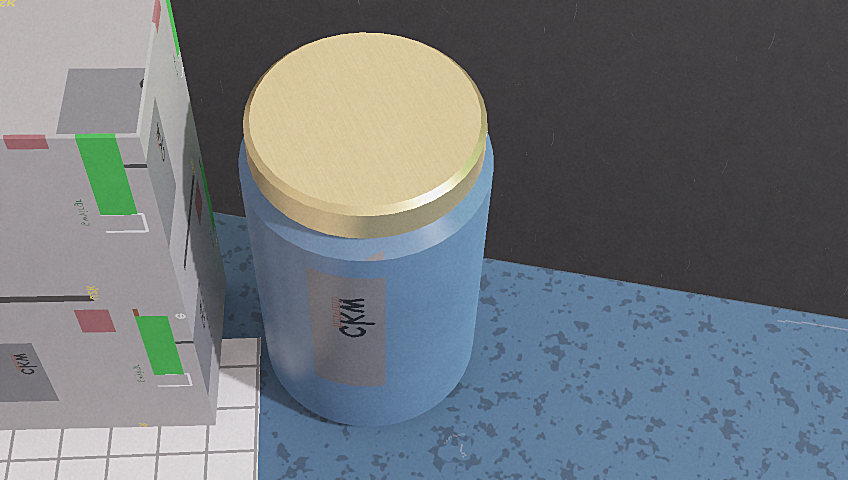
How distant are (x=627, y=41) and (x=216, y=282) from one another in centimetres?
35.5

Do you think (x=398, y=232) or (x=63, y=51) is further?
(x=398, y=232)

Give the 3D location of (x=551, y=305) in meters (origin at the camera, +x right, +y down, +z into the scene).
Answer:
(0.052, 0.027, 0.472)

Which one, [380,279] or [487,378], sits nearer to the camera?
[380,279]

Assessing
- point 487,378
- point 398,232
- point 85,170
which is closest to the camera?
point 85,170

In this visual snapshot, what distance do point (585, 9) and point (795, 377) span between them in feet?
0.996

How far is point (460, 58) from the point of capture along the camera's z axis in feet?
2.417

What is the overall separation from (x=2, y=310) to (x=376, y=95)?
13.6 centimetres

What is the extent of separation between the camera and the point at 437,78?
1.181ft

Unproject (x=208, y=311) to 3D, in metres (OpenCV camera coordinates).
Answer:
(-0.078, 0.026, 0.419)

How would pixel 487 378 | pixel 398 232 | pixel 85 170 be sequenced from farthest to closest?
pixel 487 378, pixel 398 232, pixel 85 170

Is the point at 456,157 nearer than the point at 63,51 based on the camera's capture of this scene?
No

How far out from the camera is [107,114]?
303mm

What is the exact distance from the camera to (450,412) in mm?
442

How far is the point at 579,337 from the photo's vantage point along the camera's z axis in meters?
0.463

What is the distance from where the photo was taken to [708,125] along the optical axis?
2.439 ft

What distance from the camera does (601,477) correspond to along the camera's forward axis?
0.428 m

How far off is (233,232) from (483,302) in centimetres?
11.0

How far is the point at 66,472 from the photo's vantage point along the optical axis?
1.381 feet

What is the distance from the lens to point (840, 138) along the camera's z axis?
0.731 m

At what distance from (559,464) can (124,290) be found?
175 mm

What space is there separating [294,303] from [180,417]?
0.274 ft

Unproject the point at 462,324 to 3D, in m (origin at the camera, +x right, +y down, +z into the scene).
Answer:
(0.014, 0.030, 0.406)
